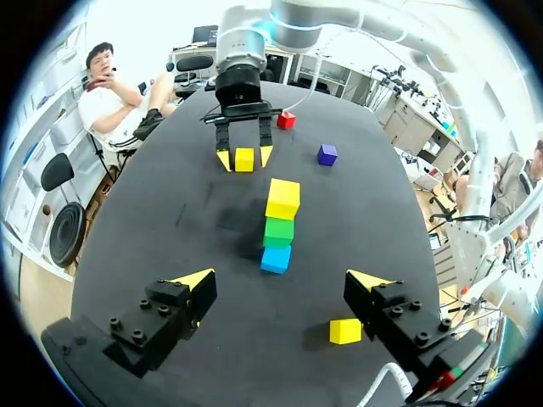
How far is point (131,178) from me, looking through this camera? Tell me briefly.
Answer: It's 252mm away.
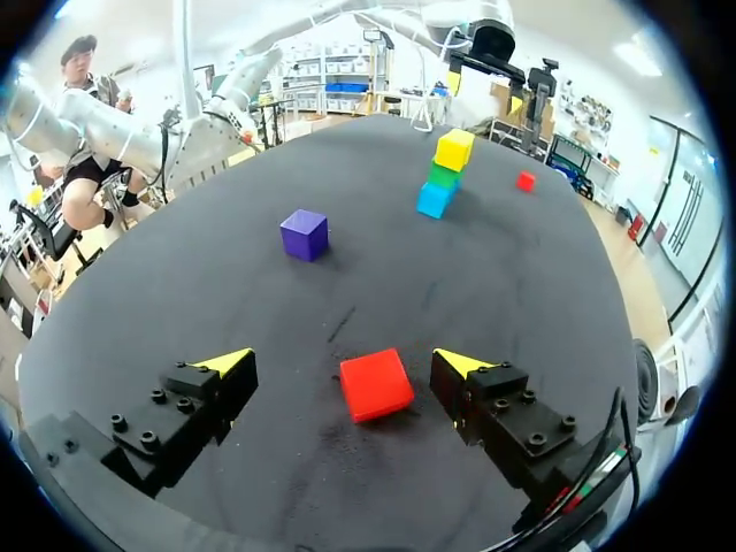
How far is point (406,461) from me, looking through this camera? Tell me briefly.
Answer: It's 99mm away.
